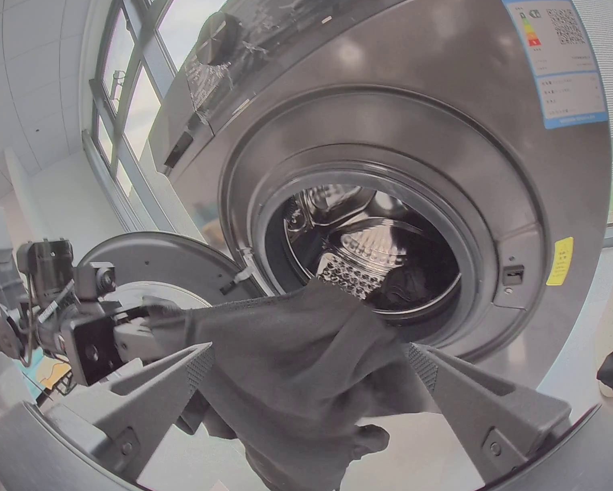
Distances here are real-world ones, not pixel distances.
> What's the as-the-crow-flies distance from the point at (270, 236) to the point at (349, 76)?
24.9 centimetres
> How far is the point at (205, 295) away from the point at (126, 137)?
262.8 centimetres
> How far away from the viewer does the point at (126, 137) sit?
170.5 centimetres
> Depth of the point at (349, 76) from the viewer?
13.0 centimetres
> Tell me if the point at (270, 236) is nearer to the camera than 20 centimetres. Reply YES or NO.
NO
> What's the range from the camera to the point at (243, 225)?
32.9 centimetres
